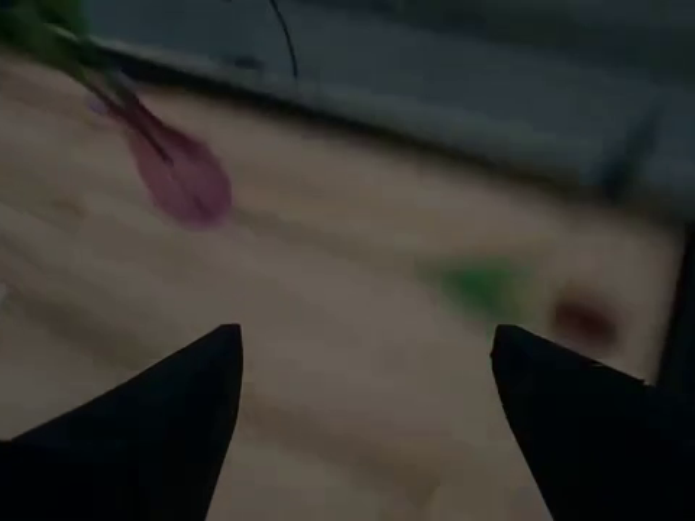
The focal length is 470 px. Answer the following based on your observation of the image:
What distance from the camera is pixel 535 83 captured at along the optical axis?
18.16 inches

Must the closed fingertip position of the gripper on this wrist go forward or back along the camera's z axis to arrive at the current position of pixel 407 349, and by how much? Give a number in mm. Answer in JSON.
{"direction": "forward", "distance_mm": 260}

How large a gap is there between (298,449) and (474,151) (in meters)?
0.29

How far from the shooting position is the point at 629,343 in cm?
35.2

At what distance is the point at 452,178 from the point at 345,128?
0.376ft

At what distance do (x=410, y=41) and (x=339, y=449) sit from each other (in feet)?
1.35

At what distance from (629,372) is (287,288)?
0.27 m

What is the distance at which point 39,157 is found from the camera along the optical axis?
487 millimetres

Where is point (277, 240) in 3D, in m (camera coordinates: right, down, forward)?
(-0.063, -0.017, 0.417)

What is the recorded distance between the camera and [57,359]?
399 mm

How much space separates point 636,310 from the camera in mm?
361

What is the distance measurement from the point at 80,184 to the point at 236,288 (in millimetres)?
214

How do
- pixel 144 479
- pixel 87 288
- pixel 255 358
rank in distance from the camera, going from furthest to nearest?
1. pixel 87 288
2. pixel 255 358
3. pixel 144 479

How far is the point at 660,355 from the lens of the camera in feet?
1.14

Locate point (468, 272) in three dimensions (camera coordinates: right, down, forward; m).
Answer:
(0.098, 0.010, 0.386)

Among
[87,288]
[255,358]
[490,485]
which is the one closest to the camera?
[490,485]

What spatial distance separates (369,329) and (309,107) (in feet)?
0.73

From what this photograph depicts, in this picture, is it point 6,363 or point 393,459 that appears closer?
point 393,459

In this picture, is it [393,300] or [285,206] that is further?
[285,206]

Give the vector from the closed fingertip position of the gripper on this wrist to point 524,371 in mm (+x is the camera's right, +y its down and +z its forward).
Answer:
(28, 2, -17)

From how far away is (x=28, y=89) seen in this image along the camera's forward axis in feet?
1.73

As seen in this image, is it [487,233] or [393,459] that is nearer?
[393,459]

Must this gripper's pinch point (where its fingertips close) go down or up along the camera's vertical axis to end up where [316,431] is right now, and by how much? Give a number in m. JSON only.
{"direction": "down", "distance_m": 0.111}

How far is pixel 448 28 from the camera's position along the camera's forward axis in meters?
0.50

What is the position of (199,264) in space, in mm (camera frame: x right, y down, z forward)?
(-134, 3, 418)

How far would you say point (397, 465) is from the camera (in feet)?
1.11

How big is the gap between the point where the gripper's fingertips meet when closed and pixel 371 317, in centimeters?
27.5
